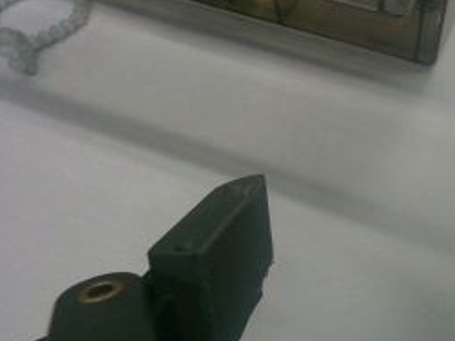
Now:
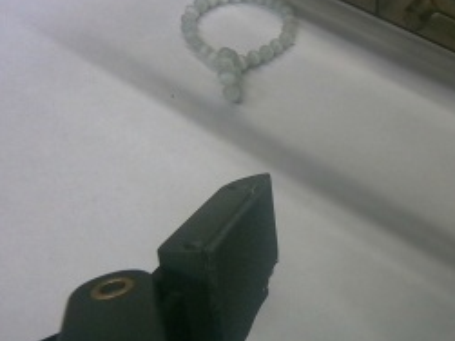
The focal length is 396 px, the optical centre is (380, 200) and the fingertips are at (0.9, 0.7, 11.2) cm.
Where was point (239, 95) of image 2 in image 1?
[27, 66]
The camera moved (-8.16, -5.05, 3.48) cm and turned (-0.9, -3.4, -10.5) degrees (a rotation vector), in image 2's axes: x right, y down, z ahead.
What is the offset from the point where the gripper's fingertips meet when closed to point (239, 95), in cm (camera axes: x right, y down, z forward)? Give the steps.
Match in image 1: (27, 66)
Lens distortion: small
With the camera's turn undone = (27, 66) rotated by (0.9, 3.4, 10.5) degrees = (94, 8)
Parallax in x = 94 - 239 = -145 px
Pixels from centre = 94 - 380 = -286 px
Depth = (focal length · move right - pixels from centre · move ahead) / parallax = (396 · (-8.16) - (-286) · 3.48) / (-145) = (-3231.36 - (-995.28)) / (-145) = -2236.08 / (-145) = 15.4 cm
Right of the camera = (x - centre x) · depth / focal length = (239 - 380) · 15.4 / 396 = -5.5 cm
Down from the camera = (y - centre y) · depth / focal length = (95 - 200) · 15.4 / 396 = -4.1 cm
Offset = (right, down, depth) - fingertips = (-5.5, -4.1, 15.4) - (0.9, 0.7, 11.2) = (-6.4, -4.8, 4.2) cm
Would the fingertips close on that exact spot? no
